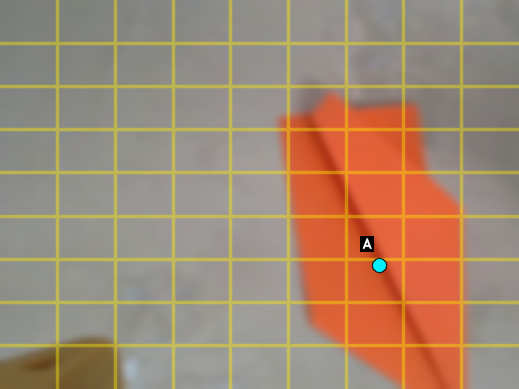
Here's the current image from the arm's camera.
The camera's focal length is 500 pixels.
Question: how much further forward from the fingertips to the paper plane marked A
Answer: 15.2 centimeters

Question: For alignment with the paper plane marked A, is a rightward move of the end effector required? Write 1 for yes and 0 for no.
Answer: 1

